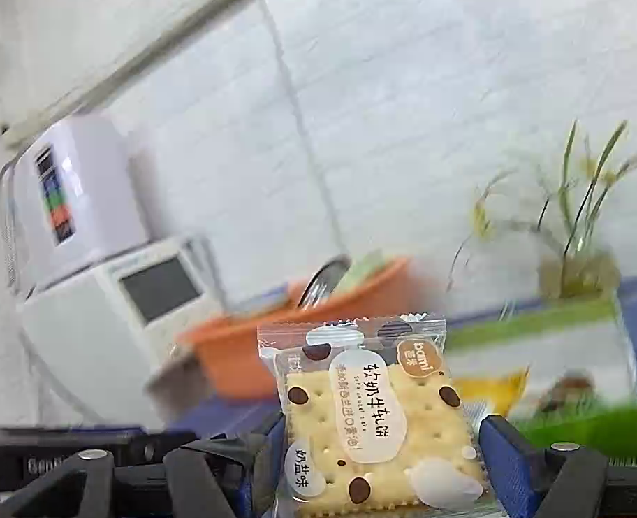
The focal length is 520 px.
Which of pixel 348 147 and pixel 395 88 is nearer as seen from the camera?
pixel 395 88

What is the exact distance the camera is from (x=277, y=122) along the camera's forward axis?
0.890 metres

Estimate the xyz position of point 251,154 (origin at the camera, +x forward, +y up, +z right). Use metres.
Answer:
(0.931, 0.190, -0.124)

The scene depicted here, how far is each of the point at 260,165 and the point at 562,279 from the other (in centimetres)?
55.6

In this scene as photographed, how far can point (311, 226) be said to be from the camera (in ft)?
2.961

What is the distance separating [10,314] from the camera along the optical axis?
43.82 inches

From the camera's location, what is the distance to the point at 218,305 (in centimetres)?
100.9

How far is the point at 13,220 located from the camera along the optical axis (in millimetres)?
1018

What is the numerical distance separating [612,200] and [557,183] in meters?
0.085

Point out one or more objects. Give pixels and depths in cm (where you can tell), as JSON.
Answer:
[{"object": "clear-wrapped cracker packet", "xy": [375, 428]}, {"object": "green box", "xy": [588, 424], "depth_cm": 24.6}]

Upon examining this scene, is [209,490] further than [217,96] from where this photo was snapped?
No

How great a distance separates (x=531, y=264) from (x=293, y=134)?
44.9cm

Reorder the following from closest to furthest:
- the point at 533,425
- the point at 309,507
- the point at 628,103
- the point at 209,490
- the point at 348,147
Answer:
the point at 209,490 < the point at 309,507 < the point at 533,425 < the point at 628,103 < the point at 348,147

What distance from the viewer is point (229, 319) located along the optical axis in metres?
0.798

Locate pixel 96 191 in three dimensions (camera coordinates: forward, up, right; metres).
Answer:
(0.912, 0.129, -0.417)

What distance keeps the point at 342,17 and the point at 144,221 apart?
60.0 cm

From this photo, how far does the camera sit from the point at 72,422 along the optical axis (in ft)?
3.380

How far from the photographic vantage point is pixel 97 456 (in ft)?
0.278
